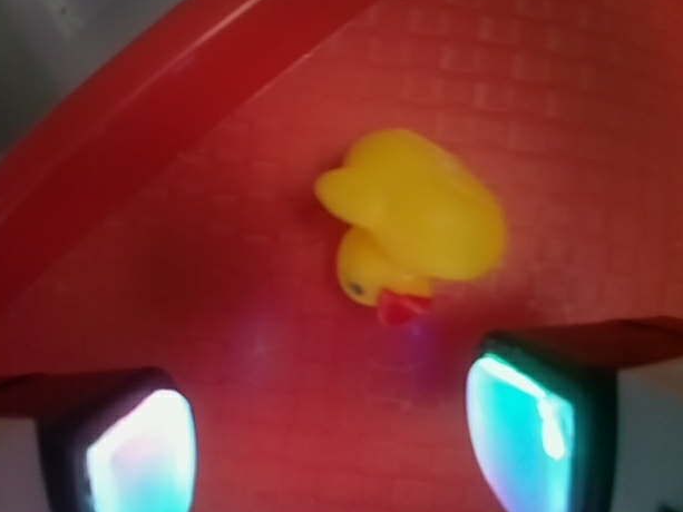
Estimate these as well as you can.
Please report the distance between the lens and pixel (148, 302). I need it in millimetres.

Around 81 millimetres.

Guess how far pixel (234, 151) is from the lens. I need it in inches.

Around 3.2 inches.

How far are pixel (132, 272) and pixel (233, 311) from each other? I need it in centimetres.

Around 2.5 centimetres.

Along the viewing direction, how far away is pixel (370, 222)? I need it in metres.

Around 0.073 metres.

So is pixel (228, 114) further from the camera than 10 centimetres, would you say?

No.

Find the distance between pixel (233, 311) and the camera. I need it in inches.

Around 3.2 inches.

